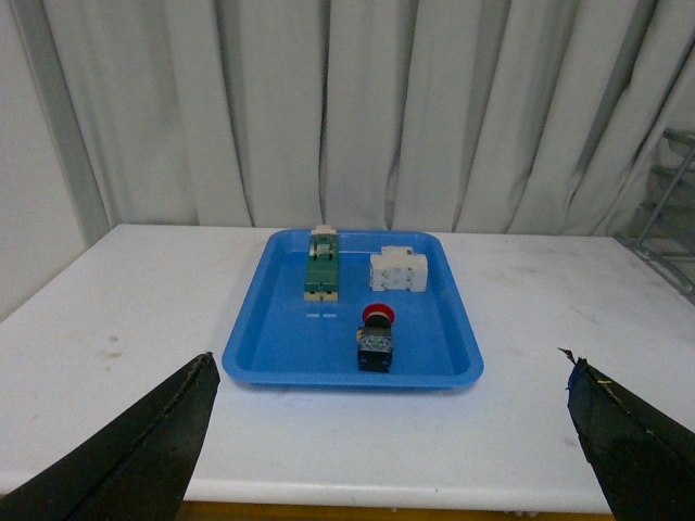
**Relative to the gripper, how far over to the left or right is the tray @ 244,359?**
Estimate: 11.5 cm to the left.

**How far ahead of your fingertips is the button @ 375,338, counting only the way the gripper faces?**
About 28.1 cm along the axis.

**From the tips of the fingers, how far forward along the approach axis is the tray @ 244,359?**
Roughly 26.5 cm.

**Looking at the wrist feed, should the fingers be moved up or down to point at the tray @ 244,359?**
Down, toward the tray @ 244,359.

